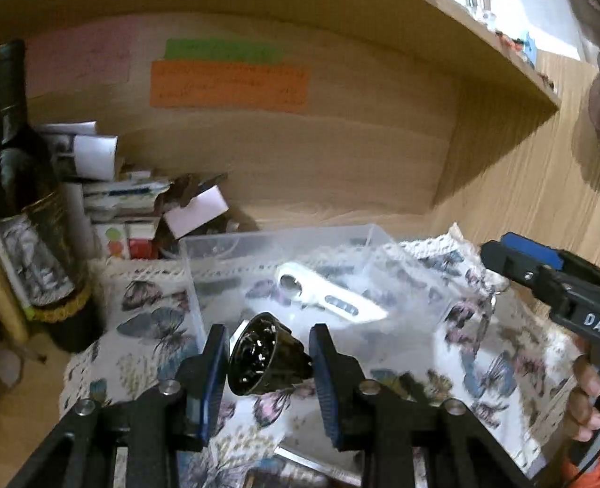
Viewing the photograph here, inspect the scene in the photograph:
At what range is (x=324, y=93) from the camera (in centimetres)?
36.9

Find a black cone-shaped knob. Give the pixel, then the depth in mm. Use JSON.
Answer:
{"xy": [265, 361], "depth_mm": 105}

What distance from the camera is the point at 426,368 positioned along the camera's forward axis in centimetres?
27.6

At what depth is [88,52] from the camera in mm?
218

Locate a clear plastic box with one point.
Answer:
[194, 262]

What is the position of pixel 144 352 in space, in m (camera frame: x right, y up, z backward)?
(-0.143, -0.100, -0.227)

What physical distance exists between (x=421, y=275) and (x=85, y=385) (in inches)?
14.42

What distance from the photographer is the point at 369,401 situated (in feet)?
0.230

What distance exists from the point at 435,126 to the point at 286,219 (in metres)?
0.326

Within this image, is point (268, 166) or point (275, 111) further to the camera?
point (268, 166)

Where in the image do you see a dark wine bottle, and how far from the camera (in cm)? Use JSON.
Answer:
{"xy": [30, 220], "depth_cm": 14.0}

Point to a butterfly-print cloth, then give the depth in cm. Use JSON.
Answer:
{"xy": [482, 371], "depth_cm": 27.7}

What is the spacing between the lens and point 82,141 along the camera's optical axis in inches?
7.30

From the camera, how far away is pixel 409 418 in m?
0.062

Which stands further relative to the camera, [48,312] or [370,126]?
[370,126]

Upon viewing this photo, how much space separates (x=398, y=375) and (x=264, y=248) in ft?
0.682

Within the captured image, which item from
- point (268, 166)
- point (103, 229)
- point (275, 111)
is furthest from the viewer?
point (268, 166)

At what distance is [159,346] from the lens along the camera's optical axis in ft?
0.774

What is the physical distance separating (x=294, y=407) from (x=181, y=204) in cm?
23.1

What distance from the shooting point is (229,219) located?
1.243ft

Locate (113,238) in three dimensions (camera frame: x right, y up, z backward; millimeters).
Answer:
(-188, 8, -250)
